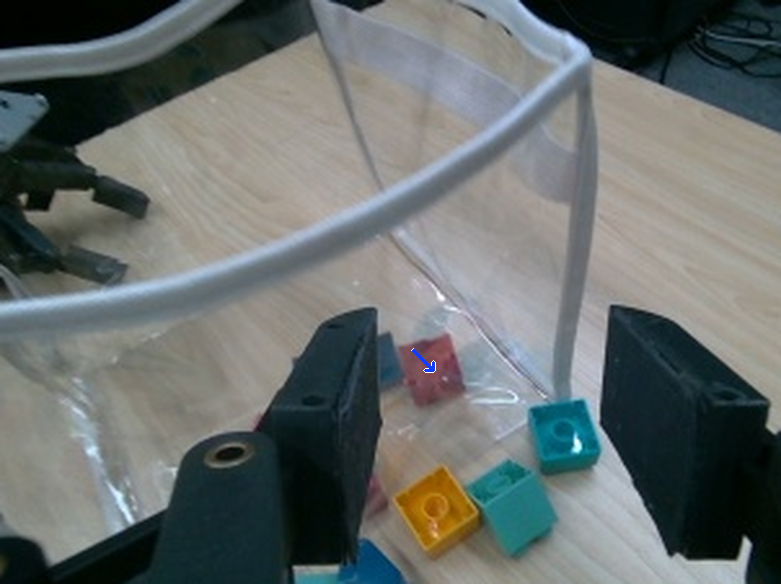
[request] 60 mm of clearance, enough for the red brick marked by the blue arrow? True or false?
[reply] true
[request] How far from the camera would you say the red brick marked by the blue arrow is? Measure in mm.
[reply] approx. 326 mm
